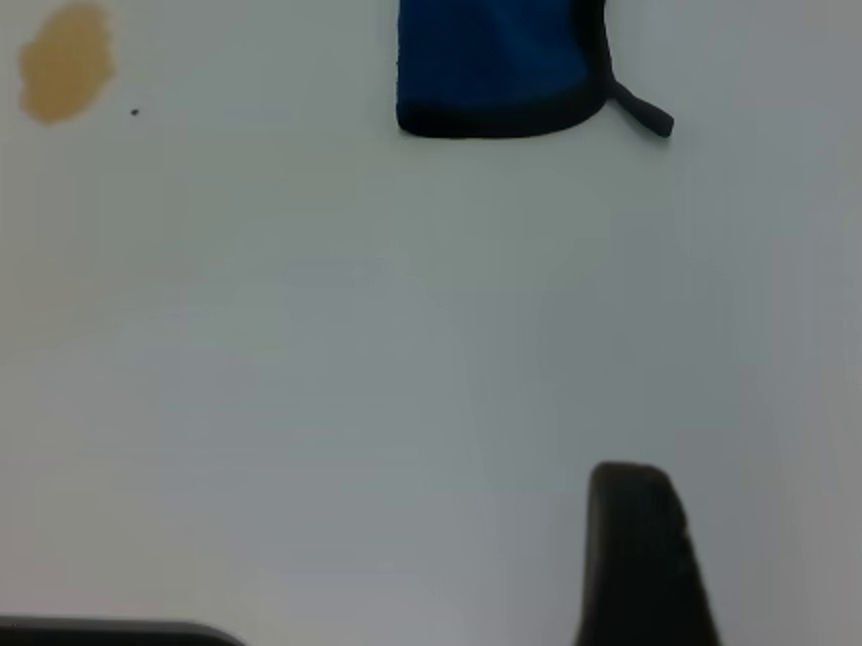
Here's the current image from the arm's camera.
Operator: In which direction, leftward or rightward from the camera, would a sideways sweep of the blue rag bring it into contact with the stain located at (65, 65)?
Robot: leftward
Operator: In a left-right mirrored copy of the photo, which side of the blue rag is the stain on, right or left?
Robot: right
